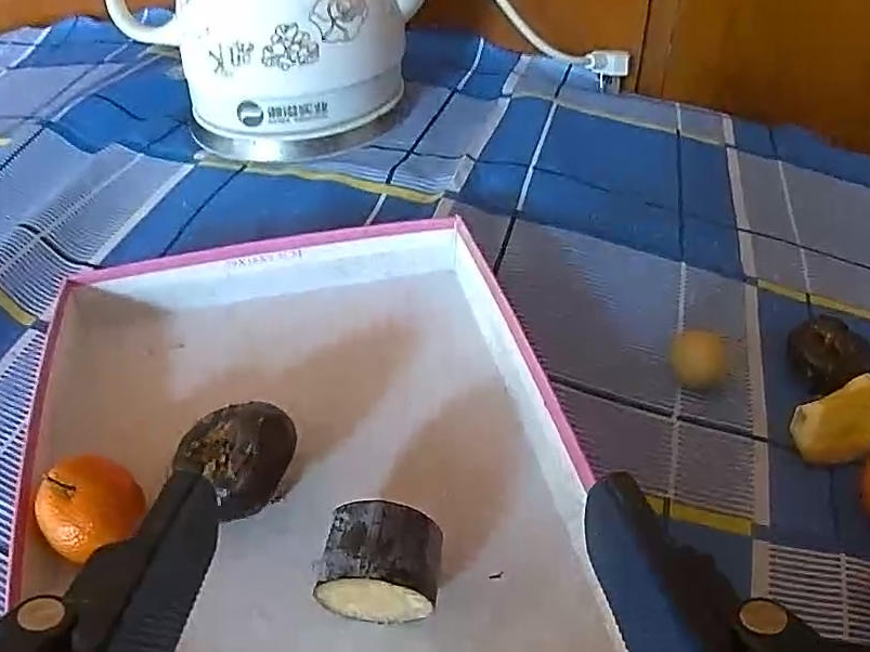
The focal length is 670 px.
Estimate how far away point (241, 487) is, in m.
0.202
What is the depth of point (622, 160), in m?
0.411
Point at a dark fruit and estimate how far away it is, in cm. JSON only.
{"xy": [244, 445], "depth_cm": 21.1}
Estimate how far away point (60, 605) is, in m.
0.072
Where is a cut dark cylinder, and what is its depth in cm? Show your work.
Location: (382, 548)
Edge pixels: (324, 551), (438, 573)
Span in pixels = √((438 − 324)² + (573 − 551)²) = 116 px
True span ≈ 3.4 cm
Depth = focal length × true span ÷ span in pixels = 670 × 3.4 ÷ 116 = 19.6 cm
